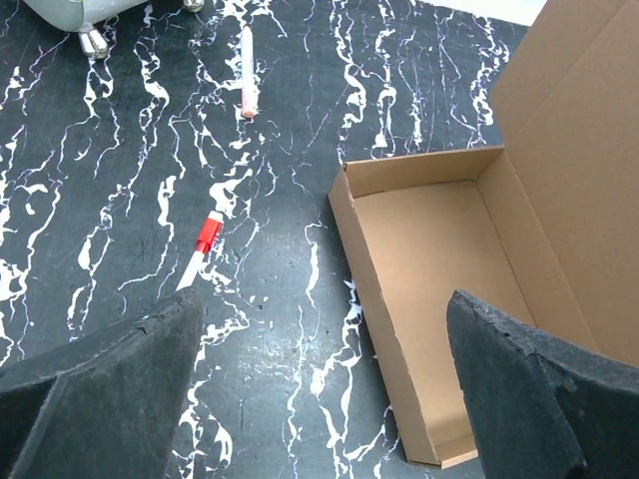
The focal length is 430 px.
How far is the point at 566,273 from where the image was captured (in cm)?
37.8

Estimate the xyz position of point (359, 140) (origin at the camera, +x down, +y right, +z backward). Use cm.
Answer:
(-11.0, 4.5, -48.0)

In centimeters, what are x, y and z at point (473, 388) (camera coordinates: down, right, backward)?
(4.2, 4.4, -12.0)

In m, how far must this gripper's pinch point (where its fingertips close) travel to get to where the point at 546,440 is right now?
0.08

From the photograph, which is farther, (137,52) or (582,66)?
(137,52)

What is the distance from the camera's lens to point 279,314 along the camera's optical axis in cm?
38.4

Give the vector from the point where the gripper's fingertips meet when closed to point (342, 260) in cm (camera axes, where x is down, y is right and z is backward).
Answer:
(0.2, 2.1, -26.8)

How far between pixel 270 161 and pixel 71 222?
0.19m

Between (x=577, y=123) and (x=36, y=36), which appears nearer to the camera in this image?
(x=577, y=123)

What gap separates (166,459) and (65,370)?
0.05 m

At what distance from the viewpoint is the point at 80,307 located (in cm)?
35.2

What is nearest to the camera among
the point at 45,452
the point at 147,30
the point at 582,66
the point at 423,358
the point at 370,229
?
the point at 45,452

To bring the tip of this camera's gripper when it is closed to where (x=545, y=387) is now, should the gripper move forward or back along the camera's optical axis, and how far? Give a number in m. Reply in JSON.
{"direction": "back", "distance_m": 0.069}

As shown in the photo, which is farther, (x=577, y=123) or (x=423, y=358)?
(x=423, y=358)

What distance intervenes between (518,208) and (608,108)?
0.451 feet

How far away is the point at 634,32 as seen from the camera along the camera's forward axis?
0.28 m

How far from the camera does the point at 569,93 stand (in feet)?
1.11

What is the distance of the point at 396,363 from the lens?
0.35 meters

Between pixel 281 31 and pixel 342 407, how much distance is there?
16.82 inches

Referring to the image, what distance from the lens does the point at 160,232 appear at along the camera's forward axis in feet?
1.28

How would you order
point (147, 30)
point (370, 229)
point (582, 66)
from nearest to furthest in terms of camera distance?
point (582, 66) < point (370, 229) < point (147, 30)

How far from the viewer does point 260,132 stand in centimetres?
45.6

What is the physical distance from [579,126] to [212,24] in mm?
402

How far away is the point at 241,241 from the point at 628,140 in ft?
1.04

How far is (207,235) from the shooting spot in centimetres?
38.6

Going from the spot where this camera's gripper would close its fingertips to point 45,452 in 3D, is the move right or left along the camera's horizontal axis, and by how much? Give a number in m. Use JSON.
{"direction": "left", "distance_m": 0.045}

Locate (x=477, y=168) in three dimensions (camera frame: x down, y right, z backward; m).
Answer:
(-0.078, 0.173, -0.466)
